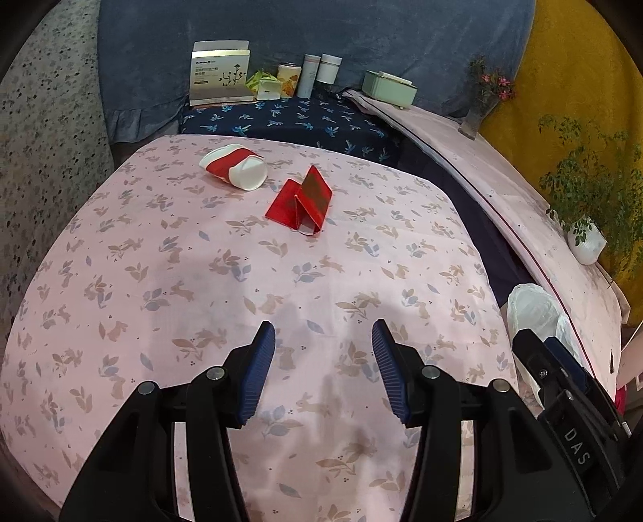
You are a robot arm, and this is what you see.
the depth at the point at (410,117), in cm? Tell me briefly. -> The depth of the point at (410,117) is 74.8 cm.
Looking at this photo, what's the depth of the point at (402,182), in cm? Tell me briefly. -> In this image, the depth of the point at (402,182) is roughly 46.2 cm.
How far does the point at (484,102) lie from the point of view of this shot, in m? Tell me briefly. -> The range from the camera to the point at (484,102) is 0.797 m.
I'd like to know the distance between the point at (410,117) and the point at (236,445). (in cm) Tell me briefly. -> The point at (410,117) and the point at (236,445) sit about 97.7 cm from each other.
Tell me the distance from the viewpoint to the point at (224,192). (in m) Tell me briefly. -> The z-distance from the camera to the point at (224,192) is 0.322 m.
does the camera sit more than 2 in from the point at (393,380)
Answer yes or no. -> yes
